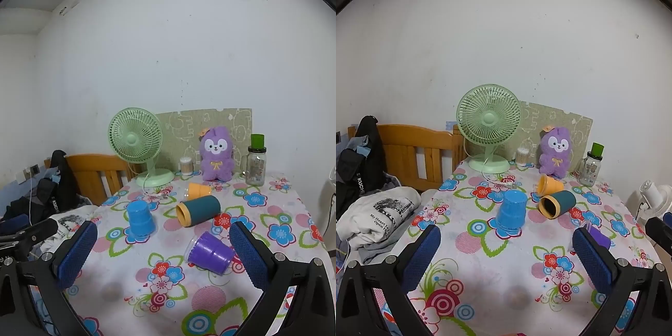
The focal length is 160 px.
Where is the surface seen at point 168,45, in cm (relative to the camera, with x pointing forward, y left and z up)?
(57.3, -0.8, 56.4)

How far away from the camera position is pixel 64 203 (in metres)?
0.857

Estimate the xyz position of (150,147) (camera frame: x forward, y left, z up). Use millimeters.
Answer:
(574, 63, 75)

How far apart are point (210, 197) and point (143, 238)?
0.208 metres

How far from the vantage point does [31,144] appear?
1126 mm

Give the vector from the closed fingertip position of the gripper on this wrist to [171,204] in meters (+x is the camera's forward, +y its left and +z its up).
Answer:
(0.377, -0.014, -0.074)

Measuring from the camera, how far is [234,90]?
56.9 cm

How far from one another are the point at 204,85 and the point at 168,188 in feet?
1.515

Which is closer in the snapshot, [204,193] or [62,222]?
[204,193]

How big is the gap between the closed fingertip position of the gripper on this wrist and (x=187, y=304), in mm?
194

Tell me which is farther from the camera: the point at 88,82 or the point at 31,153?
the point at 31,153

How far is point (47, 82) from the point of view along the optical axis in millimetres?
834

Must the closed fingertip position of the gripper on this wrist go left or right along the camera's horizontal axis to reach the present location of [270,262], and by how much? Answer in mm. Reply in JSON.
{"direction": "right", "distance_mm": 56}

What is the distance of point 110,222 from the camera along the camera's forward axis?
44.2 centimetres

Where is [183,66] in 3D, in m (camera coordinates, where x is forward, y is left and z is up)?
(0.595, -0.071, 0.448)

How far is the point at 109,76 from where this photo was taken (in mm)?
707

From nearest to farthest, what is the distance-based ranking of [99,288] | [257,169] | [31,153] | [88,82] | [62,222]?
[99,288], [257,169], [62,222], [88,82], [31,153]

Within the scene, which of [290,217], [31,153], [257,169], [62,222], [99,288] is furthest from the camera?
[31,153]

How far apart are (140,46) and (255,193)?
2.682 feet

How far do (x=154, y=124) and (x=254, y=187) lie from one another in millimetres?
431

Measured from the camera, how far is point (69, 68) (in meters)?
0.751

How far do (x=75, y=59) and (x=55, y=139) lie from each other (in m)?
0.620

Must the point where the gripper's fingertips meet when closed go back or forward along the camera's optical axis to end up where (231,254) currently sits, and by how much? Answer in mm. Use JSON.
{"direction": "forward", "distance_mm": 102}

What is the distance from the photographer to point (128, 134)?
549mm

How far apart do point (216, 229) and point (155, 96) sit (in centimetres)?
60.9

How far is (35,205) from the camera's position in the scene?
0.787m

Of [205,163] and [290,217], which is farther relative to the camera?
[205,163]
